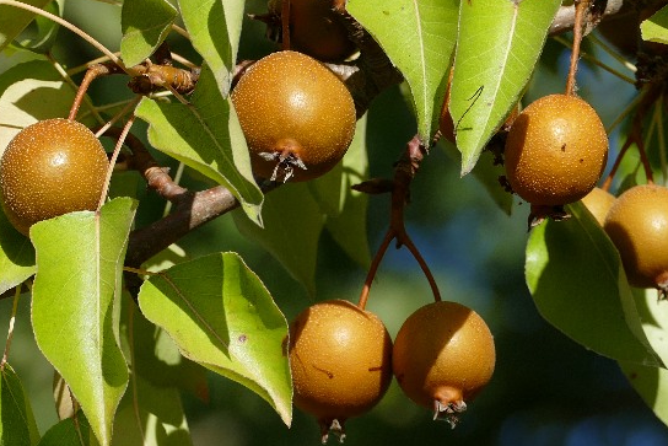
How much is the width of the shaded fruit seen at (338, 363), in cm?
1.6
